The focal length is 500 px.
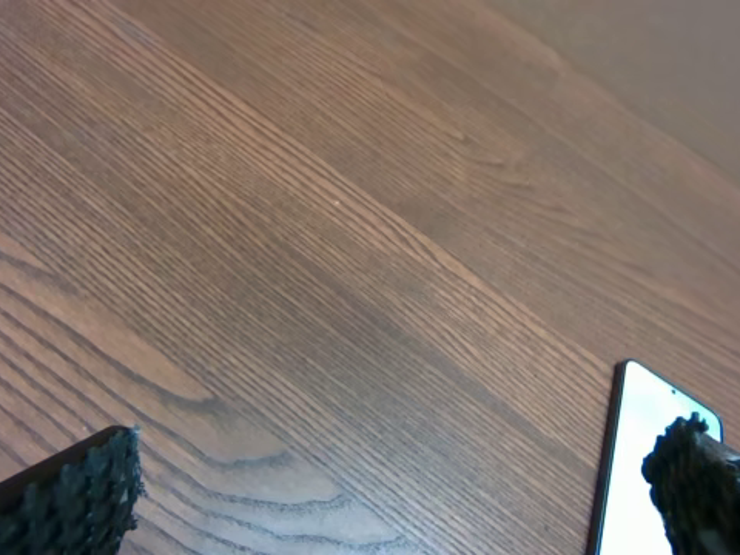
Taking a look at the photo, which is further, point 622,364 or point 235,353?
point 622,364

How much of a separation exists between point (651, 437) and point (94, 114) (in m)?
0.37

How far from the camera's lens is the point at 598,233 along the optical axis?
393mm

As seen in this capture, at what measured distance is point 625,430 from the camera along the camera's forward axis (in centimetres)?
28.5

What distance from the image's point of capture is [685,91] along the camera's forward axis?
0.53 metres

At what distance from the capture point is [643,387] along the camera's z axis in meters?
0.31

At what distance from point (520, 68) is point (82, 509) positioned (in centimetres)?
52.5

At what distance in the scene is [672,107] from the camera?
541mm

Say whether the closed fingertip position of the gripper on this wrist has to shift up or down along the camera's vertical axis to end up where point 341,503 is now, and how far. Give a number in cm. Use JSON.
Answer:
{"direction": "down", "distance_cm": 6.3}

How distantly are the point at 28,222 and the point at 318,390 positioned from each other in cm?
15.6

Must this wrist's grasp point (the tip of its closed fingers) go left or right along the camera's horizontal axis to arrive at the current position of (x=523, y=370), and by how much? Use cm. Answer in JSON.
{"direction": "right", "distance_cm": 8.8}

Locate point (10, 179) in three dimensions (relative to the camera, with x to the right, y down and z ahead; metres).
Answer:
(-0.173, -0.047, 0.243)

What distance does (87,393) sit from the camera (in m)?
0.20

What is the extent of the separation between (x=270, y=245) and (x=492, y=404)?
14.8 cm

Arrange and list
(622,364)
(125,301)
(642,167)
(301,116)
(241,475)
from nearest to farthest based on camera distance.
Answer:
(241,475)
(125,301)
(622,364)
(301,116)
(642,167)

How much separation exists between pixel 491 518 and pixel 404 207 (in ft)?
0.62

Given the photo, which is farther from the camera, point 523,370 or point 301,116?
point 301,116

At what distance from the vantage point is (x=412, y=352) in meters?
0.27

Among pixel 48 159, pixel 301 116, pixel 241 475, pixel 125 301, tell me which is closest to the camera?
pixel 241 475

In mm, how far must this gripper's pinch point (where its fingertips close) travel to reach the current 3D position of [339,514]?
136

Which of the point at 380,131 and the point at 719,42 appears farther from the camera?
the point at 719,42

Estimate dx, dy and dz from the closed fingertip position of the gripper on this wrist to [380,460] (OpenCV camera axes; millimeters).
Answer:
(3, 51, 136)

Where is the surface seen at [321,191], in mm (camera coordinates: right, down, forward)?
(-30, -53, 311)

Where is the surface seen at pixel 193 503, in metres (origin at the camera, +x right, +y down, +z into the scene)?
(-0.069, 0.088, 0.196)

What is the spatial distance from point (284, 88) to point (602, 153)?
0.30 meters

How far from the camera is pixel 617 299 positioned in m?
0.36

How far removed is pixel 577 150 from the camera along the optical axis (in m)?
0.45
